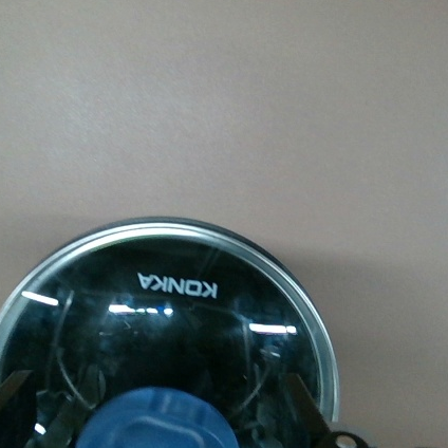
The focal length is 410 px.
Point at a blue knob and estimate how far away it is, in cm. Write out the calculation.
Pixel: (153, 444)
Endpoints: (82, 431), (232, 431)
Size in the image = 232 - 82 = 150 px
Real size ≈ 5.5 cm
Depth = focal length · real size / size in the image = 410 · 5.5 / 150 = 15.0 cm
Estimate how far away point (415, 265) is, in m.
0.28
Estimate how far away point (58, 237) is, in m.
0.27
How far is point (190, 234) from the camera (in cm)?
18.6
